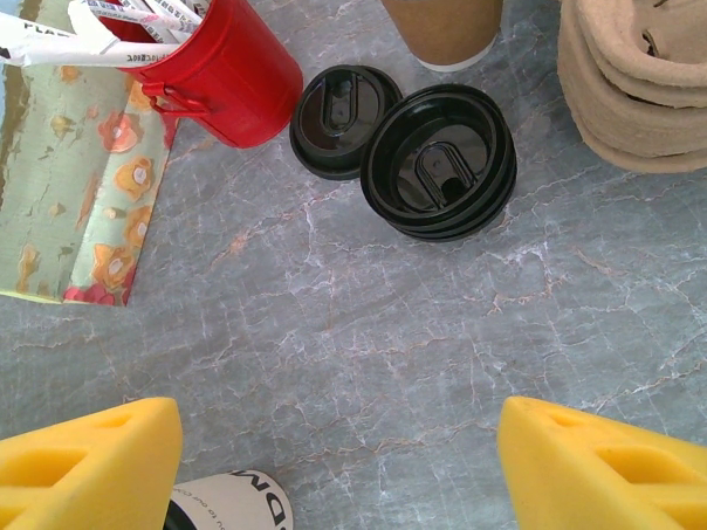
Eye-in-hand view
Can you tell me which way the gripper should slide sideways to avoid the black lid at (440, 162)?
left
Is the red cup at (232, 78) to the right of the fingers?
no
I need the red cup at (232, 78) at the brown cup at (447, 27). Do I move it left or right in the picture?
right
In this photo, which way must the brown cup at (447, 27) travel vertically to reach the black lid: up or down?
down
